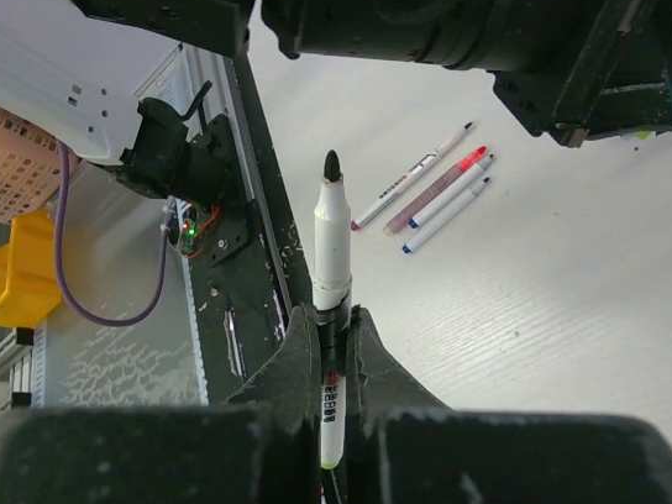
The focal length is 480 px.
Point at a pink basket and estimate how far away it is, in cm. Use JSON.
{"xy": [4, 162], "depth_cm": 77.4}
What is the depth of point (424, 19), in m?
0.165
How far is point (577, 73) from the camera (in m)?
0.184
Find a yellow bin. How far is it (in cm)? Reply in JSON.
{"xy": [17, 288], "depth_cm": 69.3}
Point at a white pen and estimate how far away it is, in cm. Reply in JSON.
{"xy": [457, 205], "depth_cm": 37.7}
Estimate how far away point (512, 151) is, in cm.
36.7
